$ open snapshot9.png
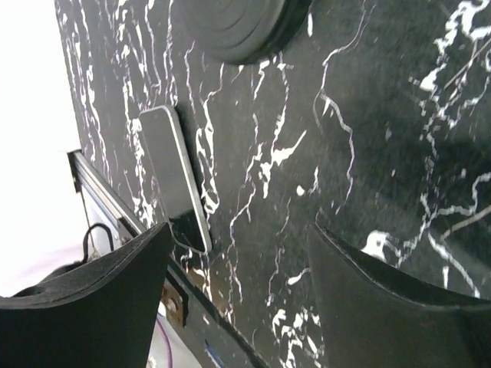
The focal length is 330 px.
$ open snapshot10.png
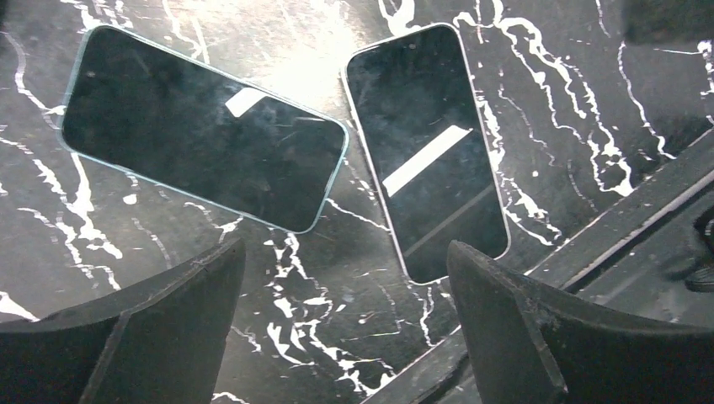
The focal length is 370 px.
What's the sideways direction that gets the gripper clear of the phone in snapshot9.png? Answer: right
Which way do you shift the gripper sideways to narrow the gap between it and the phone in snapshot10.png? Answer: left
